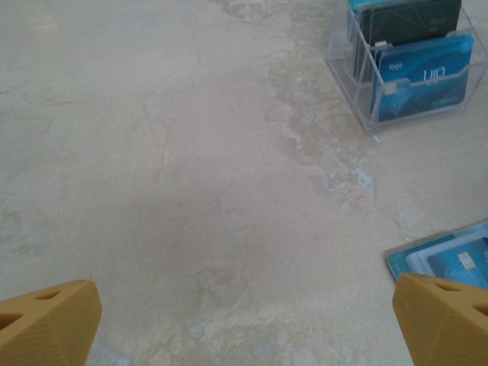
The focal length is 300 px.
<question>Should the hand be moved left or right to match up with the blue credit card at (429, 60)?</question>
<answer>right</answer>
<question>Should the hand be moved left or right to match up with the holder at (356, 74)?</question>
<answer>right</answer>
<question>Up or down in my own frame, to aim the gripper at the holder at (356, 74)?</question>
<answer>up</answer>
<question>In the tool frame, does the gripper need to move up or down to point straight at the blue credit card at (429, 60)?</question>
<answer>up</answer>
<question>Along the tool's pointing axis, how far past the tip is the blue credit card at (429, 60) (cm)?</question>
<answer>19.9 cm</answer>
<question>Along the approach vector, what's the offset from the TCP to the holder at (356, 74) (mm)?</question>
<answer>210 mm</answer>
